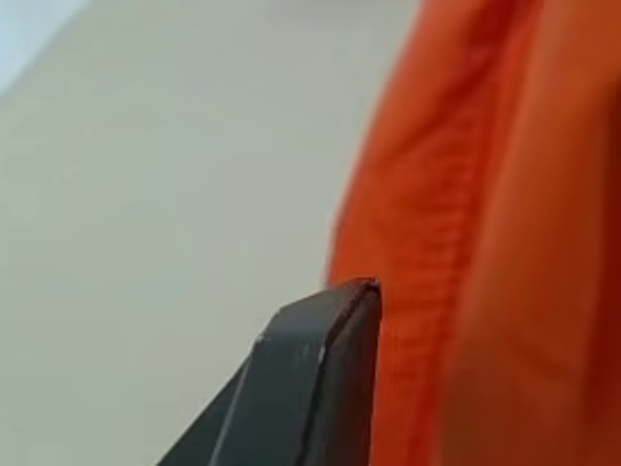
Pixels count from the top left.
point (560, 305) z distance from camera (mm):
94
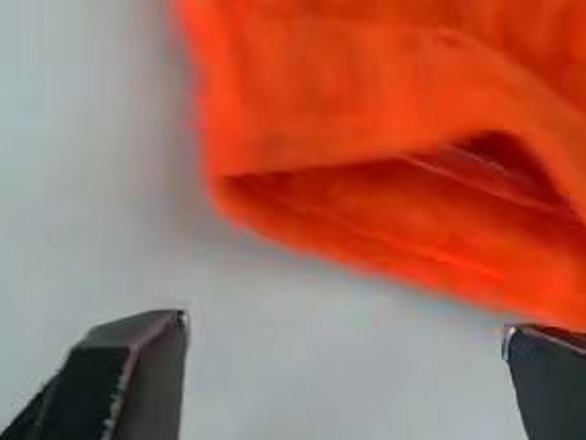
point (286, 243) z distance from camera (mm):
146
